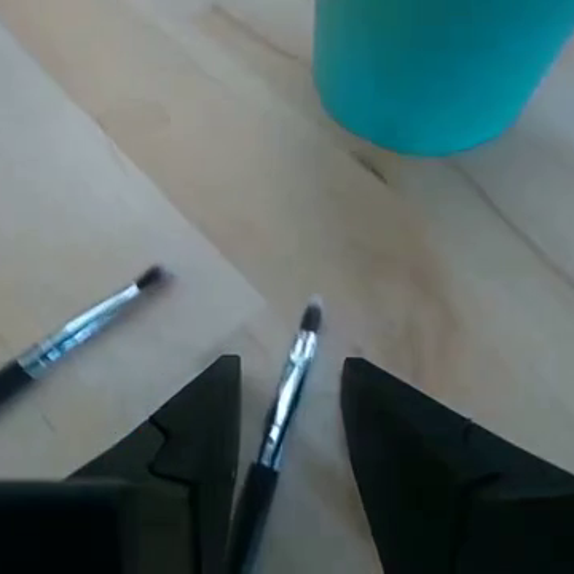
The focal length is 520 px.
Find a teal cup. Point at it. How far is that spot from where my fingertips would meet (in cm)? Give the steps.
Where the fingertips would meet: at (294, 377), depth ≈ 10.9 cm
Teal cup: at (429, 64), depth ≈ 10.9 cm
Ahead = object depth - fingertip depth = 10.9 - 10.9 = 0.0 cm
Right of the fingertips ≈ 2.9 cm
Down from the fingertips ≈ -6.6 cm
Total distance = √(ahead² + right² + down²) = √(0.0² + 2.9² + (-6.6)²) = 7.2 cm
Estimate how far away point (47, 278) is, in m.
0.127
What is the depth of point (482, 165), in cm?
13.3
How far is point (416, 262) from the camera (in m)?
0.123
